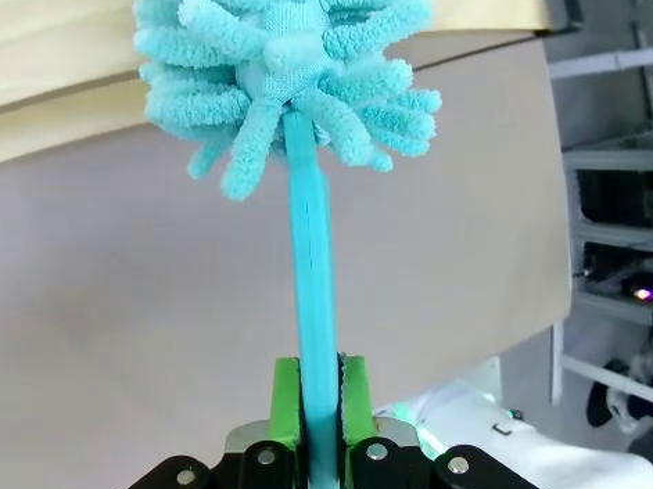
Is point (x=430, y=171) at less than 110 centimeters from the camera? Yes.
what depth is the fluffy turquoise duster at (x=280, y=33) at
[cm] About 10.8 centimeters.
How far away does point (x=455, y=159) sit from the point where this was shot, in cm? About 61.9 centimeters from the camera.
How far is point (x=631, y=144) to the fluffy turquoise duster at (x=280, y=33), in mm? I get 2448 millimeters.
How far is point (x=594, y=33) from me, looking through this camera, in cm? I'd say 208.9 centimeters.
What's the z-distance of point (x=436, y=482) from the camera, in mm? Approximately 96 millimeters.
